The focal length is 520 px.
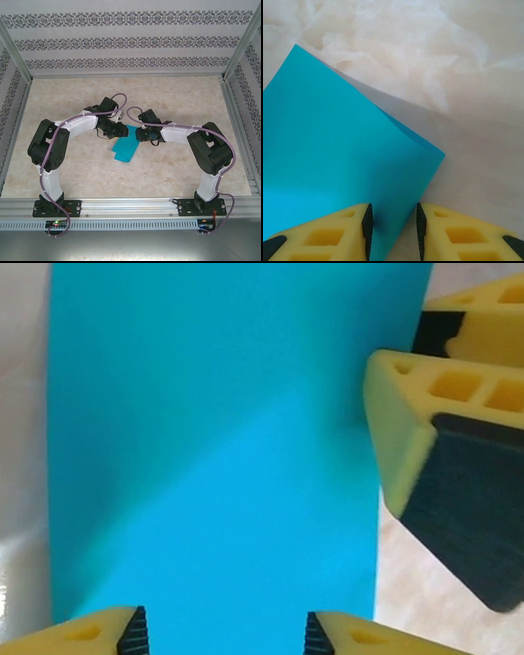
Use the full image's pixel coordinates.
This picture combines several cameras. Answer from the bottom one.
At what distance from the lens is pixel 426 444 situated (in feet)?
0.368

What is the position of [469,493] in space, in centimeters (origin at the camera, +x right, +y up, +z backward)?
(4.4, -0.7, -11.2)

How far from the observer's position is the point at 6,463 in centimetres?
10.2

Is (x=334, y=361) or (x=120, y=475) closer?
(x=120, y=475)

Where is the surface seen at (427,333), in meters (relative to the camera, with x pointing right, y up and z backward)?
(0.048, 0.037, -0.152)

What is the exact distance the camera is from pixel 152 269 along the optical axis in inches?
4.28

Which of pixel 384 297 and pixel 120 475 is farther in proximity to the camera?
pixel 384 297

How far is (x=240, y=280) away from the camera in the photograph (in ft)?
0.397

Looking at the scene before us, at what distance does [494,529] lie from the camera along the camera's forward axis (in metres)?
0.114

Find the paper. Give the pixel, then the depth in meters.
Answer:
[219,416], 0.128 meters

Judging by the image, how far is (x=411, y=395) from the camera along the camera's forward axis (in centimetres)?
12.0

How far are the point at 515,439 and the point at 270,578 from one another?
0.263 feet

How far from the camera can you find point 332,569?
0.167 meters

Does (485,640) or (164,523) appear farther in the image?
(485,640)

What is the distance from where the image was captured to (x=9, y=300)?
0.309 ft

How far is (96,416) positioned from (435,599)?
0.521 ft

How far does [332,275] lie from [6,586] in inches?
4.29
